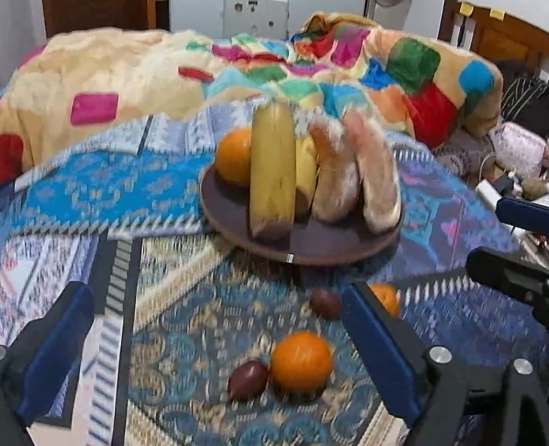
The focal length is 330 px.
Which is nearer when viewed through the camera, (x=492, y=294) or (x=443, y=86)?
(x=492, y=294)

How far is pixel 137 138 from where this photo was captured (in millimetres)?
471

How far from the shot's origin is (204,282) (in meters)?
0.241

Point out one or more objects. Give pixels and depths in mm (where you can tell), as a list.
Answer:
- patchwork quilt [271,84]
- dark round plate [324,249]: 267 mm
- banana [271,170]: 250 mm
- wooden headboard [541,57]
- smaller orange [387,297]

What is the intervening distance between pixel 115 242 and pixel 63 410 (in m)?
0.150

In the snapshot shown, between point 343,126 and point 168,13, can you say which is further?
point 168,13

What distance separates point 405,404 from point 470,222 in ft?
1.061

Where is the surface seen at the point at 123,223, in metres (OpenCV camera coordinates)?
(-0.135, 0.002, 0.275)

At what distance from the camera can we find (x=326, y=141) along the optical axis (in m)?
0.299

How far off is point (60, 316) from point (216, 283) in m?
0.166

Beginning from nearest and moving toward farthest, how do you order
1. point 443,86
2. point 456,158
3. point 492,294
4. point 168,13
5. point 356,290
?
point 356,290
point 492,294
point 443,86
point 456,158
point 168,13

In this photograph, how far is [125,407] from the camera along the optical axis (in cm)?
15.8

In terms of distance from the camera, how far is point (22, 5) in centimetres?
148.0

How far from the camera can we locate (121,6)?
6.284 feet

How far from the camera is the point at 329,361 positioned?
0.179 meters

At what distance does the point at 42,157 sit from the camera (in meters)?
0.498

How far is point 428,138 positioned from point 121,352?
711mm

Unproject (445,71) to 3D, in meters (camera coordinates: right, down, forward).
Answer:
(0.416, -0.335, 0.644)
